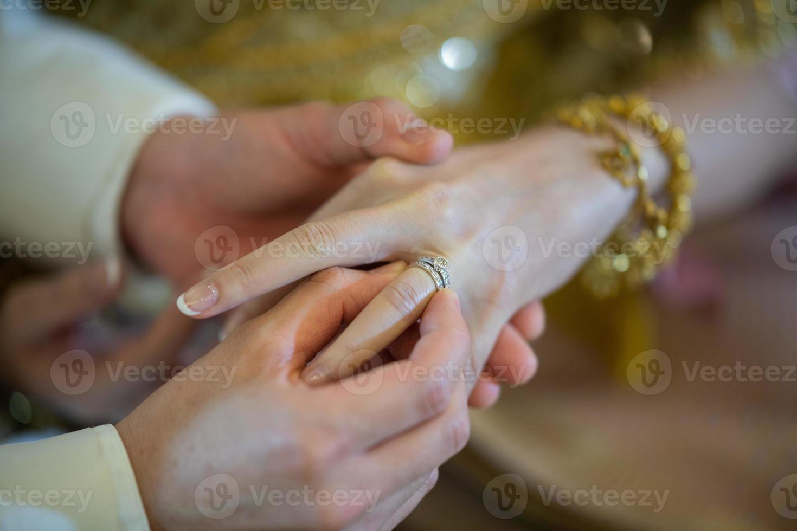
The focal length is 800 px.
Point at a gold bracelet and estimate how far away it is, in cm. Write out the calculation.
Position in the image: (646, 217)
Edges: (628, 97), (642, 285)
Apparent size = sqrt((642 - 628)^2 + (285 - 97)^2) = 189 px
Actual size: about 7.2 cm
Depth = focal length * actual size / apparent size = 800 * 7.2 / 189 = 30.5 cm
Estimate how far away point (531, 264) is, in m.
0.27
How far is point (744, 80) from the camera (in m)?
0.35
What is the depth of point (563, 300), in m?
0.36
